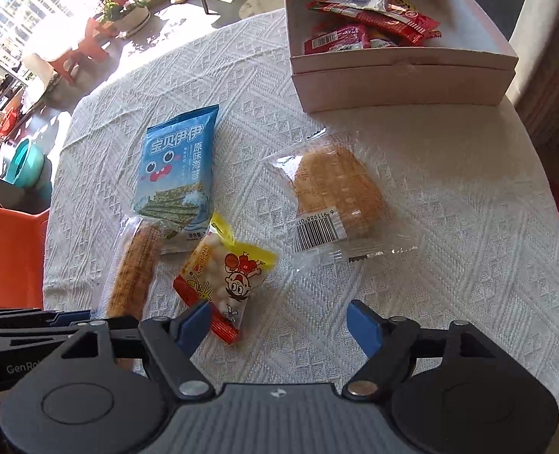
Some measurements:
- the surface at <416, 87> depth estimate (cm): 19.9
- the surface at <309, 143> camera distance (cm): 23.6
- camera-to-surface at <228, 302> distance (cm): 19.9
